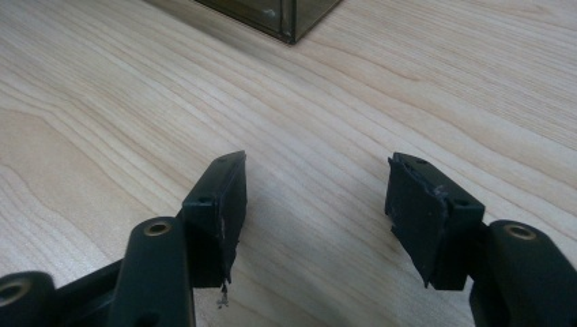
Depth of pixel (x=421, y=86) from the viewer?
Options: 245 millimetres | 139 millimetres | 430 millimetres
Answer: 139 millimetres
Not the pixel distance, the real one: how far is pixel (x=340, y=26) from pixel (x=487, y=233)?
Options: 31 millimetres | 132 millimetres | 64 millimetres
Answer: 132 millimetres
Pixel (x=481, y=30) — depth?
Options: 344 millimetres | 159 millimetres | 74 millimetres
Answer: 159 millimetres
In terms of distance from the camera, by what margin does pixel (x=138, y=191) exceed pixel (x=487, y=233)?
Options: 47 millimetres | 88 millimetres
Answer: 47 millimetres
Pixel (x=279, y=304) vs pixel (x=340, y=26): is the first one nearer the camera?
Options: Yes | No
Answer: Yes
Estimate the distance that separates pixel (x=48, y=198) and pixel (x=481, y=30).
Options: 218 millimetres | 133 millimetres
Answer: 218 millimetres
how far away is pixel (x=48, y=198) from the camera in this shot
Options: 461 millimetres | 226 millimetres | 111 millimetres
Answer: 111 millimetres
